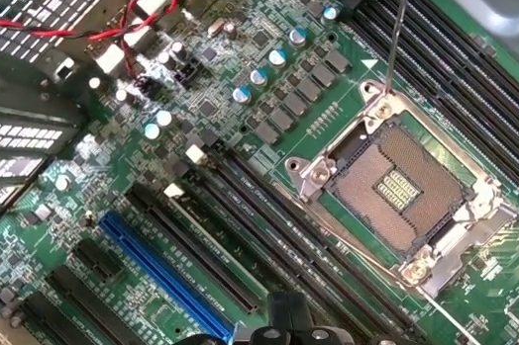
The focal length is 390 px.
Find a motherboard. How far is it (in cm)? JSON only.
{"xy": [257, 167], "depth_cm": 20.6}
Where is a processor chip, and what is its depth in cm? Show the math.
Position in the image: (393, 185)
Edge pixels: (356, 150), (440, 229)
Size in the image = sqrt((440 - 356)^2 + (229 - 150)^2) = 115 px
Real size ≈ 5.9 cm
Depth = focal length * real size / size in the image = 390 * 5.9 / 115 = 20.0 cm
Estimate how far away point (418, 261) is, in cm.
19.8
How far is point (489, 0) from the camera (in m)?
0.19
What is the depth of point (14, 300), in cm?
21.0
